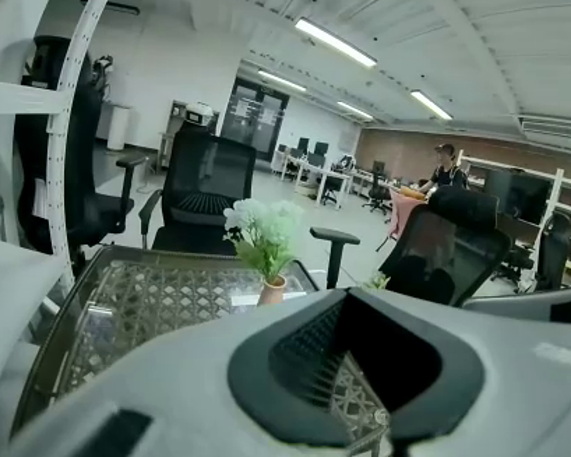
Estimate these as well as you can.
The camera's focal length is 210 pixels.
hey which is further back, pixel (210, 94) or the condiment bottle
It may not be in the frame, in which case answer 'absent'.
absent

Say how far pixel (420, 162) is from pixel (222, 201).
4.55 m

